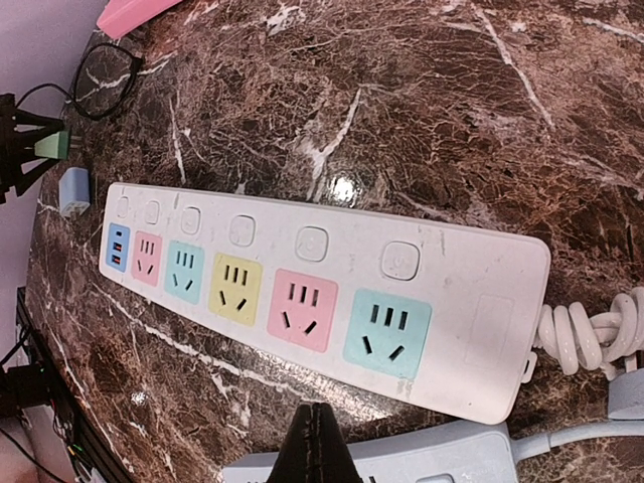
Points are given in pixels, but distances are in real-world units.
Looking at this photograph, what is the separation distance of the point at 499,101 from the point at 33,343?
25.20 inches

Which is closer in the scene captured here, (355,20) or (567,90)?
(567,90)

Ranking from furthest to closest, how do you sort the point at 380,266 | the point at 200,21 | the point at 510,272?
1. the point at 200,21
2. the point at 380,266
3. the point at 510,272

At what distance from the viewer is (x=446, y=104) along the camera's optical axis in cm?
15.9

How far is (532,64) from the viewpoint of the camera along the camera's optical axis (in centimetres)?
13.6

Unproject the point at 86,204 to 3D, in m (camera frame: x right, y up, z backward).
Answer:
(-0.246, 0.041, -0.317)

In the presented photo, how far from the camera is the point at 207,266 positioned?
0.188 m

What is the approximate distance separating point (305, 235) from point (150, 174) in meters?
0.182

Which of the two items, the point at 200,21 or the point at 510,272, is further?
the point at 200,21

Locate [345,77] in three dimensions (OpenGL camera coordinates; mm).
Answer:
(19, 96, -187)

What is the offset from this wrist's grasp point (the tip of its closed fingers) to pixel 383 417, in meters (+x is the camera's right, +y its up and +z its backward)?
(0.038, -0.042, -0.073)

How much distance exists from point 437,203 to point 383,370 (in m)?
0.083

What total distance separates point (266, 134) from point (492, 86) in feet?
0.452

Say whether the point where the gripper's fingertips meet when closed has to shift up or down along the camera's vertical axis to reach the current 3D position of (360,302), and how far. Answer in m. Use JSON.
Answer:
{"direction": "up", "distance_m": 0.026}

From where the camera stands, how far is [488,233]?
0.399 feet

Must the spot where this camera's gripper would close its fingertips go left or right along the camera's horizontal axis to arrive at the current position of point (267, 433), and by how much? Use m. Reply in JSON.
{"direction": "left", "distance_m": 0.030}

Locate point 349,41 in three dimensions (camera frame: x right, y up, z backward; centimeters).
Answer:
(2.3, 12.3, -18.6)

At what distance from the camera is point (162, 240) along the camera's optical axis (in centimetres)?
20.9

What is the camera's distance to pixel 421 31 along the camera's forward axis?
0.543ft

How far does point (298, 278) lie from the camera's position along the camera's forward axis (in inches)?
6.30

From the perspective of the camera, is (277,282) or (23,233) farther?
(23,233)

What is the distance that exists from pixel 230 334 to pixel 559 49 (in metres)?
0.235

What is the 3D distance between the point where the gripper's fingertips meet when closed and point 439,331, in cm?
6.3

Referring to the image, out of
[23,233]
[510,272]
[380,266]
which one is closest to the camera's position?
[510,272]

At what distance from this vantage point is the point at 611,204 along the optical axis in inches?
4.68

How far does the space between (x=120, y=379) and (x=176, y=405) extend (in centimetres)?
9.0

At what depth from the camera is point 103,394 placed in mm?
305
